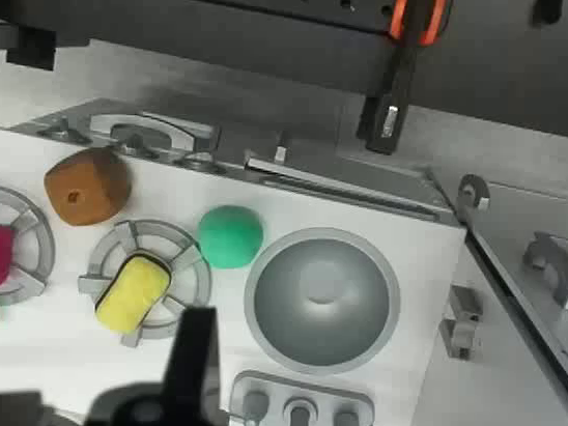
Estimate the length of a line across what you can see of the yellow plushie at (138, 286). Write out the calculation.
Actual size: about 8.6 cm
Edge pixels: (108, 328), (157, 260)
Apparent size = sqrt((157 - 108)^2 + (328 - 260)^2) = 84 px
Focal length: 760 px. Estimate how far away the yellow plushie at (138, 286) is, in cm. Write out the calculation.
Distance from the camera = focal length * actual size / apparent size = 760 * 8.6 / 84 = 77.8 cm
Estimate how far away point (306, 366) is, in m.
0.812
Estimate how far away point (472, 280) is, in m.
0.708
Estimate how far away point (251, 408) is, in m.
0.807
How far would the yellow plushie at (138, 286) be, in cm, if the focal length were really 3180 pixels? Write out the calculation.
Distance from the camera = focal length * actual size / apparent size = 3180 * 8.6 / 84 = 325.6 cm
